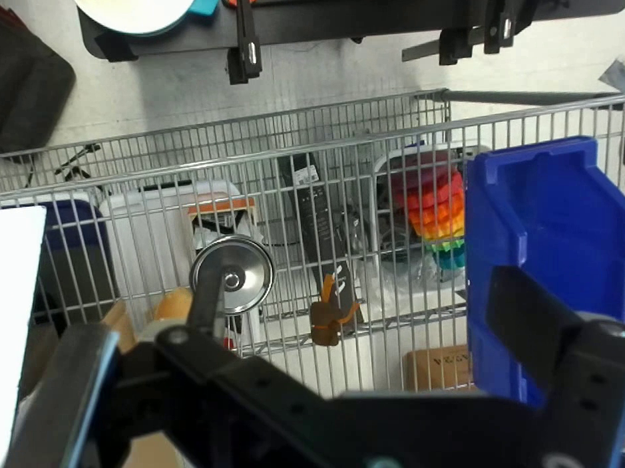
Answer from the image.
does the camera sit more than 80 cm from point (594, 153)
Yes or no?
no
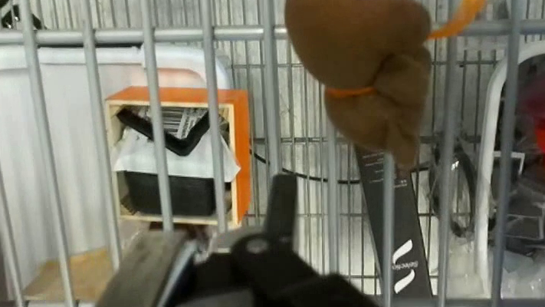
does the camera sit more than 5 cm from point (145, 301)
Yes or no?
yes
